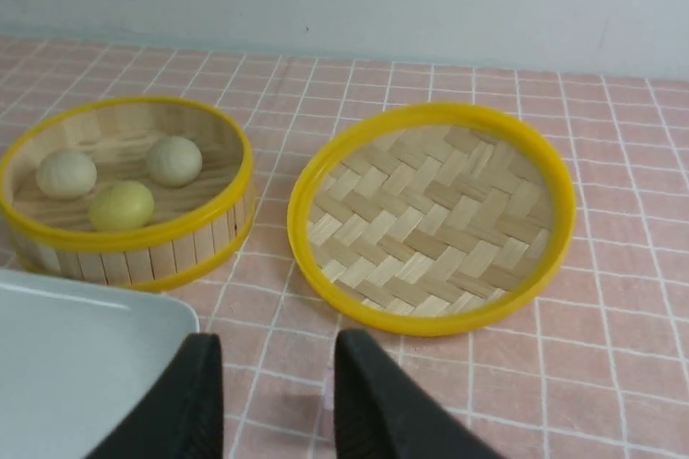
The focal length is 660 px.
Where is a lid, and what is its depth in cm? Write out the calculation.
Pixel: (430, 208)
Edge pixels: (289, 237), (573, 201)
Apparent size = sqrt((573 - 289)^2 + (237 - 201)^2) = 286 px
Real size: about 22.1 cm
Distance = focal length * real size / apparent size = 660 * 22.1 / 286 = 51.0 cm
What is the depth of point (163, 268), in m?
0.525
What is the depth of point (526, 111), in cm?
72.4
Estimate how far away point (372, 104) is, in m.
0.754
